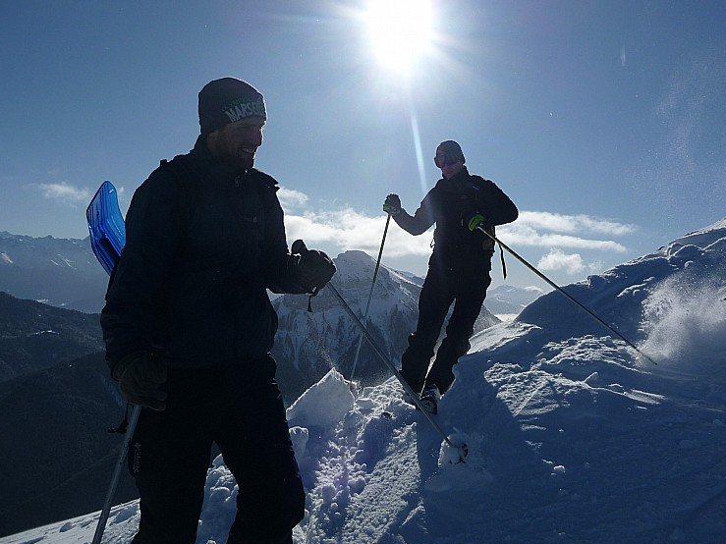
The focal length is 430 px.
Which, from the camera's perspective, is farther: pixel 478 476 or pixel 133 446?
pixel 478 476

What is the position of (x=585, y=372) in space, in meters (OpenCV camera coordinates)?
(2.84, 1.29, 5.46)

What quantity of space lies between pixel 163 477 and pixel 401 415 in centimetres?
395

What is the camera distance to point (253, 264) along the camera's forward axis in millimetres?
3082

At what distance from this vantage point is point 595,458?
155 inches

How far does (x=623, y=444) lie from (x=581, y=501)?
0.86 m

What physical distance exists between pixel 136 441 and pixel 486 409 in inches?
157

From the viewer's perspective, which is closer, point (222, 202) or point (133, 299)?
point (133, 299)

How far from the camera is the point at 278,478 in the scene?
9.11 ft

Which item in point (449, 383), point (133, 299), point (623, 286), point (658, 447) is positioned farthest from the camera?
point (623, 286)

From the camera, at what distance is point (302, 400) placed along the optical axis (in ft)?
23.6

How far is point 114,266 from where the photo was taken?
317 centimetres

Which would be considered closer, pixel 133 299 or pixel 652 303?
pixel 133 299

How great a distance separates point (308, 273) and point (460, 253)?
3.35m

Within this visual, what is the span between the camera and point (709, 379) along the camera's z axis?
479 centimetres

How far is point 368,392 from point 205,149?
18.5ft

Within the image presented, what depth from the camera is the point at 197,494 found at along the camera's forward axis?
271 centimetres

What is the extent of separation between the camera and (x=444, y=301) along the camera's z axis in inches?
246

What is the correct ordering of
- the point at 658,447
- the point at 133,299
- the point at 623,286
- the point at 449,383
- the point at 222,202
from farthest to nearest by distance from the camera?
1. the point at 623,286
2. the point at 449,383
3. the point at 658,447
4. the point at 222,202
5. the point at 133,299

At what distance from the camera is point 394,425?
5.88 meters

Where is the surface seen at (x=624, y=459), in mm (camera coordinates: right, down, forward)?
(2342, 1676, 3835)

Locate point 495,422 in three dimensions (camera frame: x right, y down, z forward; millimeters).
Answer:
(1518, 1724, 4911)

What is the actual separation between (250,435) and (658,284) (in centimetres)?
756
